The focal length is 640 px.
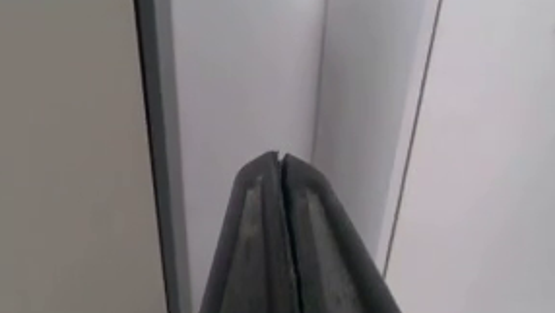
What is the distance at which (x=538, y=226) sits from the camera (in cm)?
42.6

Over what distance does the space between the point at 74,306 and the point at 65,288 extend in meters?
0.016

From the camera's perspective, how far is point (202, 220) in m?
0.680

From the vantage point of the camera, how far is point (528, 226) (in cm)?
42.4

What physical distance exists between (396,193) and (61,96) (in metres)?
0.215

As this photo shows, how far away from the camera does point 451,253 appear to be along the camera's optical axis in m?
0.423

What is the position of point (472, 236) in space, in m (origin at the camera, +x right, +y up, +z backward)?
(0.126, -0.053, -0.420)

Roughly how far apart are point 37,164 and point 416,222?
0.241 m

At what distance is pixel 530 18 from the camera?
353mm

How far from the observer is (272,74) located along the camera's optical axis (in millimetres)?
618

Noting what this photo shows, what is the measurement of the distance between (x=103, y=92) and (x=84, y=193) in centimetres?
7.0

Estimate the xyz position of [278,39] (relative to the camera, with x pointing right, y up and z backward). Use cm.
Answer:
(-0.1, 11.1, -61.9)

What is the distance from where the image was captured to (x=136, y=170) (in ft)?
1.257

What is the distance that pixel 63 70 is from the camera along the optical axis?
34.5 cm

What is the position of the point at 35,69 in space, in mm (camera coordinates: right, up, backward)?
(-133, 48, -341)

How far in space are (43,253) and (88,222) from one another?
3.8 cm

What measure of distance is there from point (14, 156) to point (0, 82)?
0.156 ft

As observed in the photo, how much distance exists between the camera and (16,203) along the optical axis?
0.380m
